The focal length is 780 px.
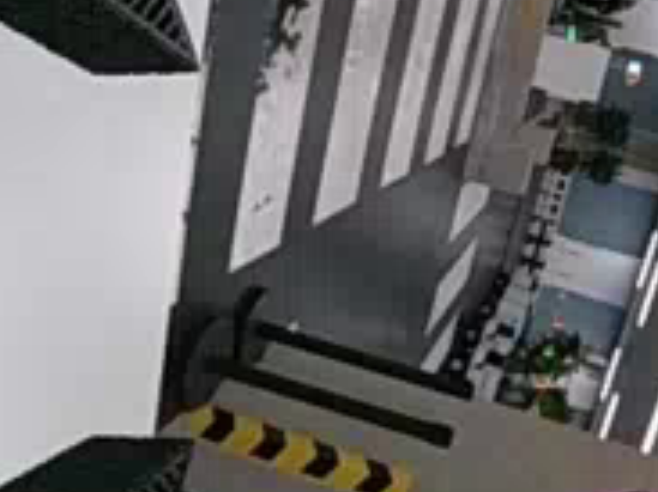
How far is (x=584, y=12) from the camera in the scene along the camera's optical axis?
9.468m

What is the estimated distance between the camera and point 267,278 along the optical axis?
10.264 feet

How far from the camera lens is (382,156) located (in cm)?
412.7

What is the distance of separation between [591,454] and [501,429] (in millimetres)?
370

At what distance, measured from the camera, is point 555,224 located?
14.989 m

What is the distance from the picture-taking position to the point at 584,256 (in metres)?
15.053

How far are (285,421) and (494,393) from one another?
7.578 m

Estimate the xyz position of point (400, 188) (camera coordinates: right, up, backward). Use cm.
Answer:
(44.5, 34.6, -469.6)

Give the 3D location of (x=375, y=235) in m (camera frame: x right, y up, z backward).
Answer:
(0.280, 0.061, -4.472)

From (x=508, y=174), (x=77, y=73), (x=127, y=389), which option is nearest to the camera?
(x=77, y=73)

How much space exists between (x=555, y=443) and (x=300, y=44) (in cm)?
179.8

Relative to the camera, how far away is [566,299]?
15.294 metres

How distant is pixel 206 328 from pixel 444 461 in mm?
945

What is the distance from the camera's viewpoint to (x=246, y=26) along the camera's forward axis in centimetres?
237.4

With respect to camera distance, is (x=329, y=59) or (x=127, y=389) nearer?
(x=127, y=389)

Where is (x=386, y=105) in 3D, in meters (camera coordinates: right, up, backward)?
(0.298, 0.699, -3.908)

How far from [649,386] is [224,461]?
27.014 ft

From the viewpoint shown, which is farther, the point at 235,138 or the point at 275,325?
the point at 275,325

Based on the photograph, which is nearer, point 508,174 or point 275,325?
point 275,325

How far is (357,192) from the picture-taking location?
392.0cm

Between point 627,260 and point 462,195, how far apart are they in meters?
9.069

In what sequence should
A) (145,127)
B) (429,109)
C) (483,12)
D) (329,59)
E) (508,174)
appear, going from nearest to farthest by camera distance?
(145,127)
(329,59)
(429,109)
(483,12)
(508,174)

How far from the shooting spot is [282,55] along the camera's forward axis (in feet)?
8.684
